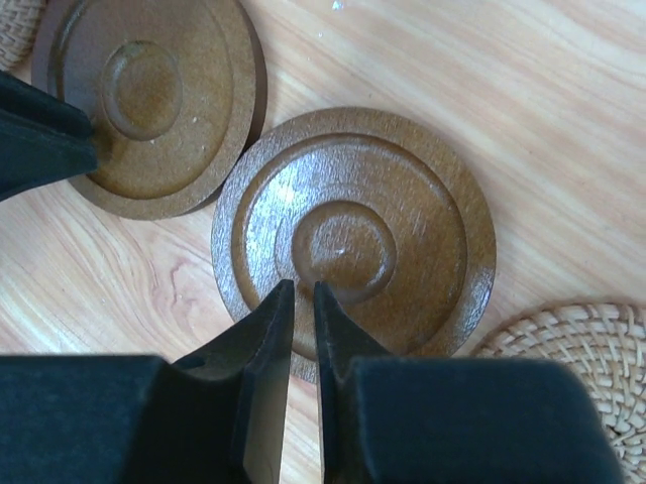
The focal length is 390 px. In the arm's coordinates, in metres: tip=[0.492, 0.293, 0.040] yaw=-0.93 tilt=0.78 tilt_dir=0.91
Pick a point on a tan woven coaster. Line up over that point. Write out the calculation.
Tan woven coaster: pixel (598, 340)
Going straight down, the gripper lands at: (309, 285)
Gap right in the image: about 0.104 m
Gap up in the image: about -0.014 m
Image right, in the arm's axes = (cos(yaw), sin(yaw)) = (cos(-0.93), sin(-0.93)) = (0.598, -0.802)
Image up, in the arm's axes = (-sin(yaw), cos(yaw)) = (0.802, 0.598)
Move = gap right * image right + gap up * image up = 0.104 * (0.598, -0.802) + (-0.014) * (0.802, 0.598) = (0.051, -0.092) m
Goal = tip + move = (0.492, 0.293) + (0.051, -0.092) = (0.543, 0.201) m
Length of the move = sqrt(0.051^2 + (-0.092)^2) = 0.105 m
Lined up before moving (within 0.02 m)? 0.105 >= 0.02, so no
